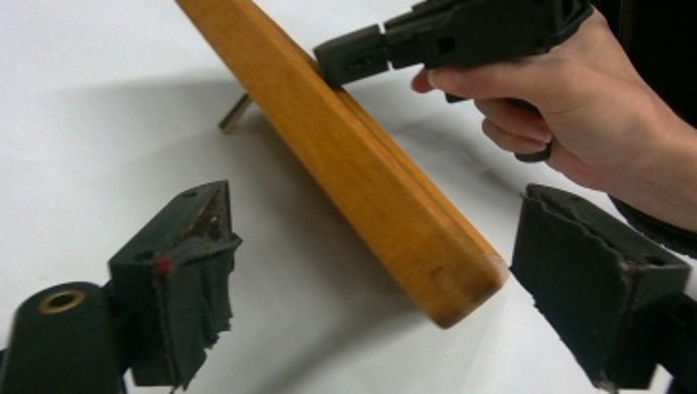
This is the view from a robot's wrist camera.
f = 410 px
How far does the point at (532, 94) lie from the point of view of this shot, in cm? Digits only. 20.7
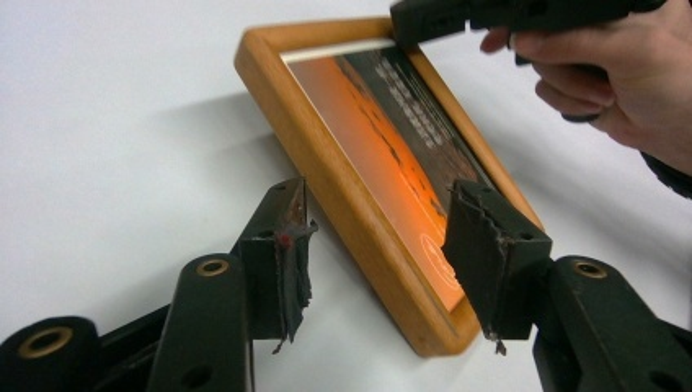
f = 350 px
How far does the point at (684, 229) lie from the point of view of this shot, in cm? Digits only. 32.7
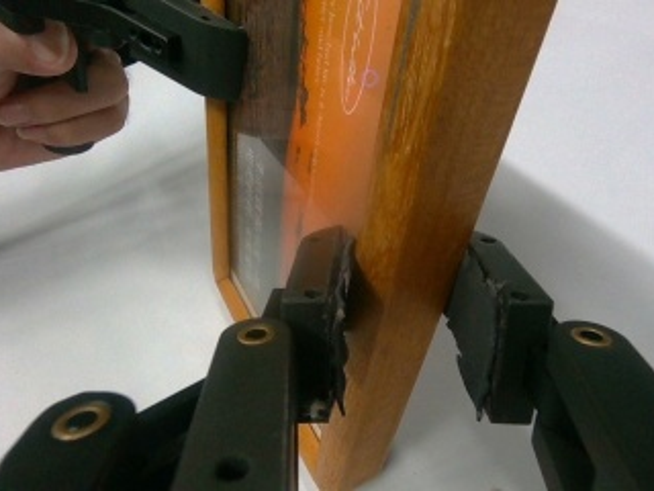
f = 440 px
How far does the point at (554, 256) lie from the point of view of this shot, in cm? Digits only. 18.4
